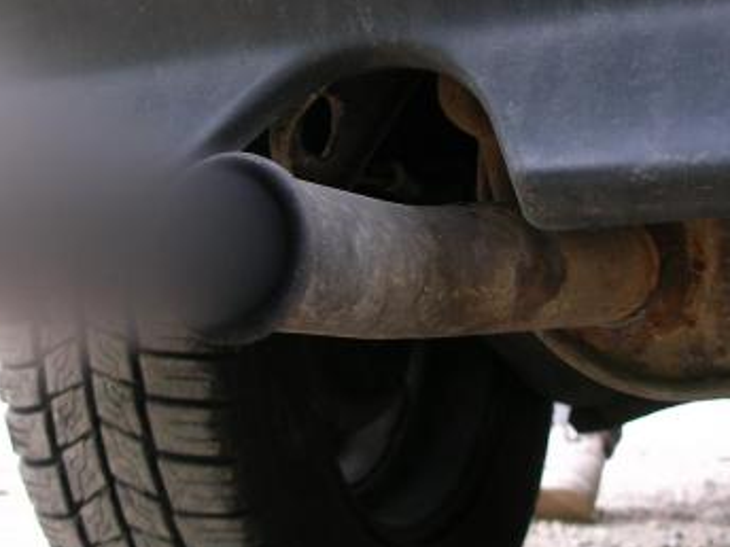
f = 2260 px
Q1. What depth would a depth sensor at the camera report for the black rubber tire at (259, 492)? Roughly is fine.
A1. From the viewpoint of this photo, the black rubber tire at (259, 492) is 1.7 m away.

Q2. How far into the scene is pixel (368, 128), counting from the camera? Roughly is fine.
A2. Relative to the camera, pixel (368, 128) sits at a depth of 1.5 m.

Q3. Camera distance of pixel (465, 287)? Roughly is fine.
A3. From the look of it, pixel (465, 287) is 1.3 m from the camera.

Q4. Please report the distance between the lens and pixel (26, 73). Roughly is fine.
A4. From where the picture was taken, pixel (26, 73) is about 1.5 m away.

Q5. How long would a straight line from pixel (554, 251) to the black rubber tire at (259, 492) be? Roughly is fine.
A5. As the crow flies, pixel (554, 251) to the black rubber tire at (259, 492) is 0.4 m.

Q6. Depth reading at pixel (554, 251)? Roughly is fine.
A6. The camera is separated from pixel (554, 251) by 1.4 m.

